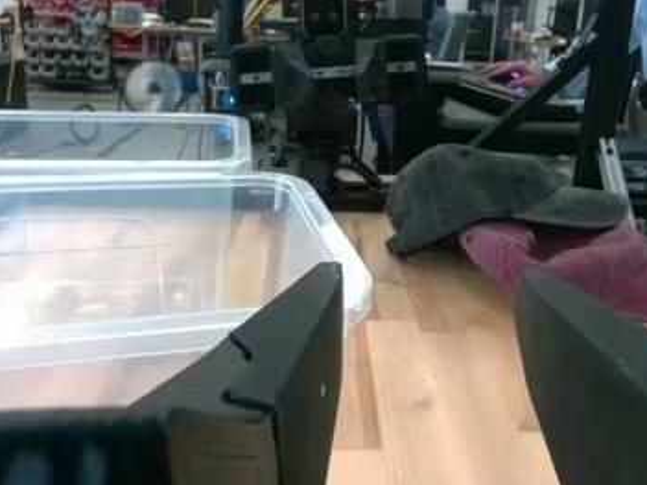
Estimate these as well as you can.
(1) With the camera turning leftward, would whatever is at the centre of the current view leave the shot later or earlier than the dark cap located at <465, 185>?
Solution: Later
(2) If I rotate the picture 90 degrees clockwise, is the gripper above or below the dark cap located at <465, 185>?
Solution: Above
